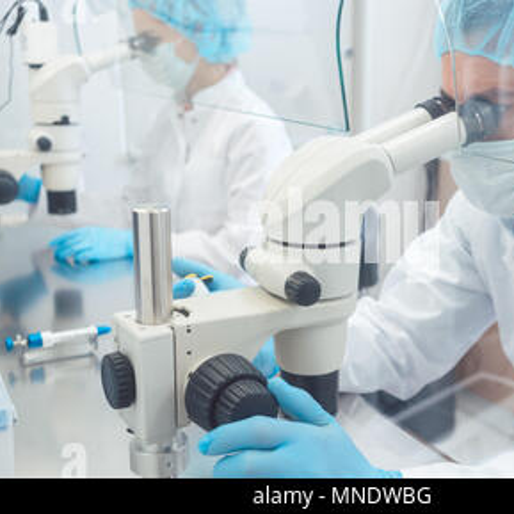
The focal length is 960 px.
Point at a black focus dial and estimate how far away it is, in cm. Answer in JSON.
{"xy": [226, 392], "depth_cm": 68.3}
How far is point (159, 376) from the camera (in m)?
0.69
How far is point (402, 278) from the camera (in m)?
1.25
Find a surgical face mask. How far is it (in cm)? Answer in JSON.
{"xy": [509, 175], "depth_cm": 93.3}
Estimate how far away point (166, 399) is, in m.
0.70
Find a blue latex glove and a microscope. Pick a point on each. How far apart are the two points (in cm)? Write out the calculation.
Blue latex glove: pixel (289, 443), depth: about 73.4 cm
Microscope: pixel (287, 294), depth: about 72.7 cm
Gap in the image plane: about 11.4 cm
Depth gap = 73.4 - 72.7 = 0.7 cm
Distance = sqrt(gap in the image plane^2 + depth gap^2) = sqrt(11.4^2 + 0.7^2) = 11.4 cm
